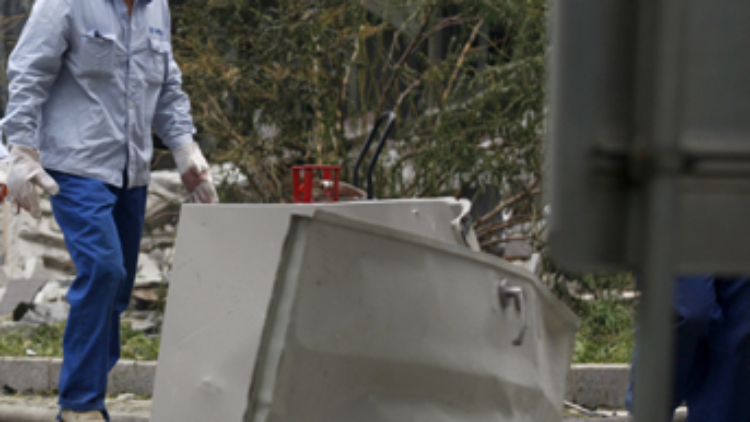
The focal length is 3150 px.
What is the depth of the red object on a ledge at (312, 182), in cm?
982.8
